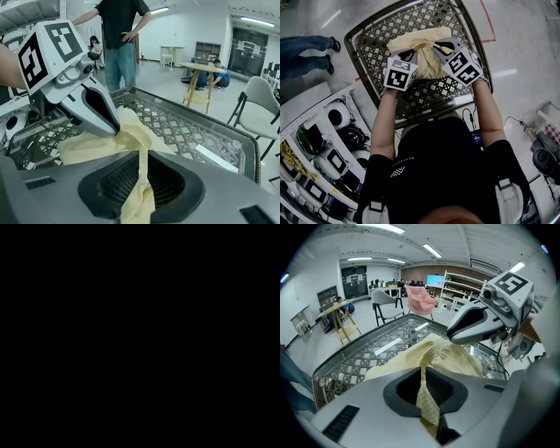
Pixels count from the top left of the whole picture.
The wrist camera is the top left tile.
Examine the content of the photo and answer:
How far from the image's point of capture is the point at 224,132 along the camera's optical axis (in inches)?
9.49

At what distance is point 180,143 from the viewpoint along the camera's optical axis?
24.2 cm

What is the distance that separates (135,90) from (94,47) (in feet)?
9.050

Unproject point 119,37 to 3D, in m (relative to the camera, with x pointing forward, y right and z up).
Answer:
(0.720, -0.197, 0.669)

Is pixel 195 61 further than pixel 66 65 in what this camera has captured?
Yes

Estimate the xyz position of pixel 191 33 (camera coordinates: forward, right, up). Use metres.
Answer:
(2.394, 1.746, 2.618)

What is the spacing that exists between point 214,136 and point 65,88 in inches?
14.33

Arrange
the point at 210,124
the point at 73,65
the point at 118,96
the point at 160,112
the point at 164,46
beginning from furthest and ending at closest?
the point at 164,46 → the point at 118,96 → the point at 160,112 → the point at 210,124 → the point at 73,65

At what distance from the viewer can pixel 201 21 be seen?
6.475ft

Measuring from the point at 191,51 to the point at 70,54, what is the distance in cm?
372.8

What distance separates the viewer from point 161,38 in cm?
320.2

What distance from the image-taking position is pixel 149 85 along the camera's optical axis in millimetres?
2269

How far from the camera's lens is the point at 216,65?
1885 millimetres

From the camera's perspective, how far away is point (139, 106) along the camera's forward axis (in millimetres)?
396

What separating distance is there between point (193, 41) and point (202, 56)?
24.73 inches

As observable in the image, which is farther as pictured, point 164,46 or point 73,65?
point 164,46

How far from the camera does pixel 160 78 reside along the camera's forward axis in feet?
8.438
